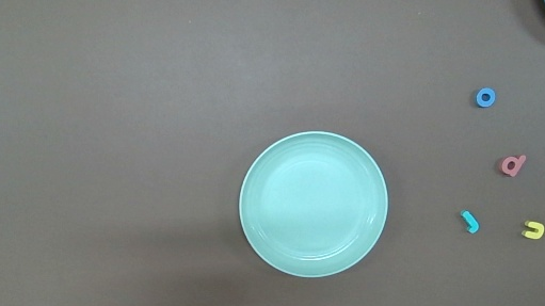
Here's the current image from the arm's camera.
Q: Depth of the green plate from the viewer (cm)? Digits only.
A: 56.8
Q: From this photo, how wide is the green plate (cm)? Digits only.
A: 19.7
